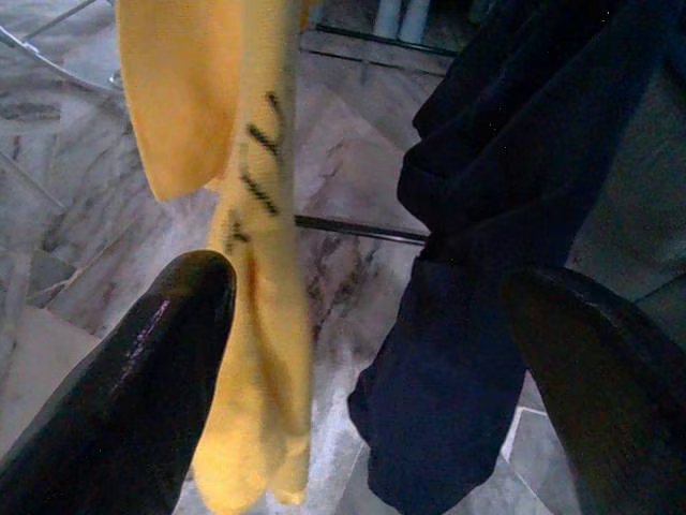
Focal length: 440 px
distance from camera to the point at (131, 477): 6 cm
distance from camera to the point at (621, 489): 7 cm
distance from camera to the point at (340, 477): 68 cm
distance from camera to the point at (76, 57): 111 cm
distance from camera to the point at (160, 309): 7 cm
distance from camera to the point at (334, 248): 91 cm
